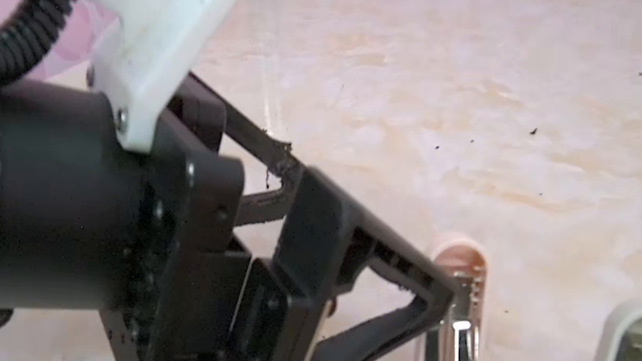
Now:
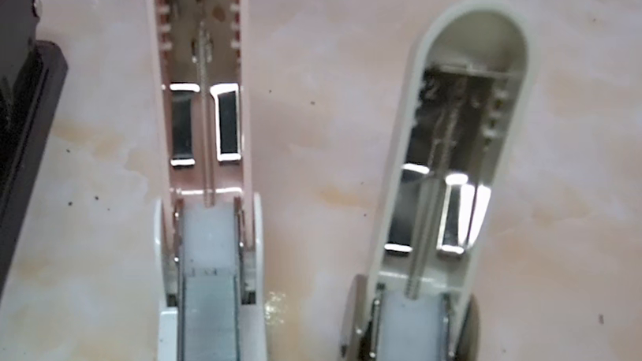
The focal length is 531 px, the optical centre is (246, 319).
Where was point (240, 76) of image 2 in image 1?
[476, 318]
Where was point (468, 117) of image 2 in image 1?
out of view
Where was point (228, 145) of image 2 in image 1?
[463, 358]
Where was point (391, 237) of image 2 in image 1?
out of view
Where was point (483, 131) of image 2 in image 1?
out of view
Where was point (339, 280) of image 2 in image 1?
out of view
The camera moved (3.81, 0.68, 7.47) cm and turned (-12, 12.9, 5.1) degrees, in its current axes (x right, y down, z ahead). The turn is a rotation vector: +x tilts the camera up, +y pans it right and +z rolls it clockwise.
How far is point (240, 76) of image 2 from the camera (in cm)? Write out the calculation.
Match in image 1: (476, 318)
Lens distortion: small, but non-square pixels can throw off triangulation
Estimated depth ≈ 12.3 cm
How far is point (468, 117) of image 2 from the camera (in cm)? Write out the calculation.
Match in image 1: out of view, so can't triangulate
Estimated depth ≈ 10.2 cm
